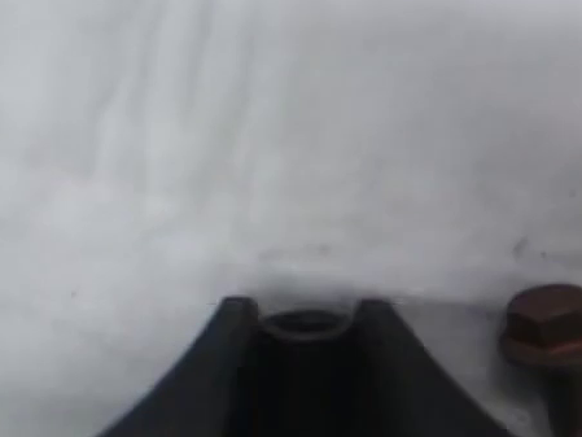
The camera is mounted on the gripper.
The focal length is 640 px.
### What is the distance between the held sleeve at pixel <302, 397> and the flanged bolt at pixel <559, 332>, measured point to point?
About 4.7 centimeters.

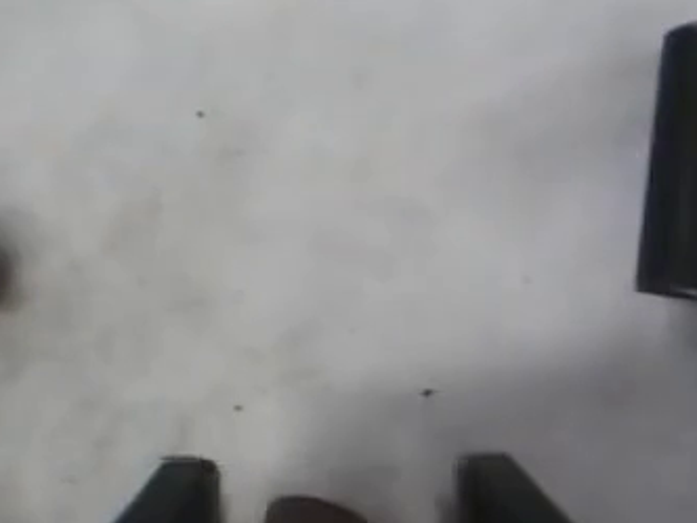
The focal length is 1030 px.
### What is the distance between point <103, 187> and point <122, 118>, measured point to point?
About 1.1 centimeters.

